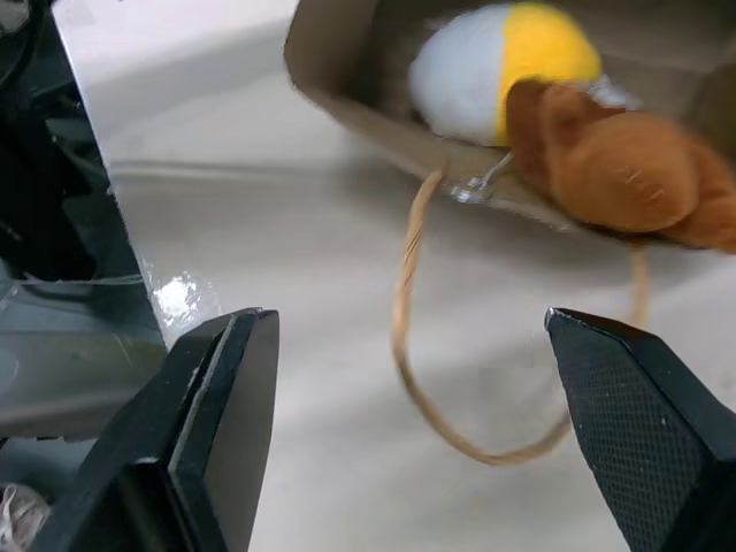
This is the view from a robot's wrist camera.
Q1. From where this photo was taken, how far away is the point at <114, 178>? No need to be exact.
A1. In camera coordinates, the point at <114, 178> has a depth of 27 cm.

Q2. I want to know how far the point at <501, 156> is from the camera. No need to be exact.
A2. Seen from the camera, the point at <501, 156> lies at a depth of 22 cm.

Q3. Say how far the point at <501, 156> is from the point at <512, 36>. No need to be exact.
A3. In the real scene, the point at <501, 156> and the point at <512, 36> are separated by 5 cm, point to point.

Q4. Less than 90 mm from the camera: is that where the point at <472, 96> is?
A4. No

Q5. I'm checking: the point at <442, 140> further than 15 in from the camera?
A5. No

